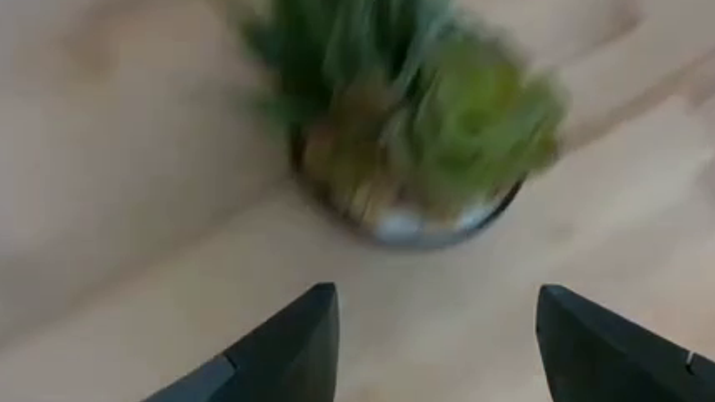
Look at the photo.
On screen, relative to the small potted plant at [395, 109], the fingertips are lower.
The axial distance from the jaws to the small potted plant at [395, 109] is 0.09 m.
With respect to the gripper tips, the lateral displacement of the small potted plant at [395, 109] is 0.01 m to the left.
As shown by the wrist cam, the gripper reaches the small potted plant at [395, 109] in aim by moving up.
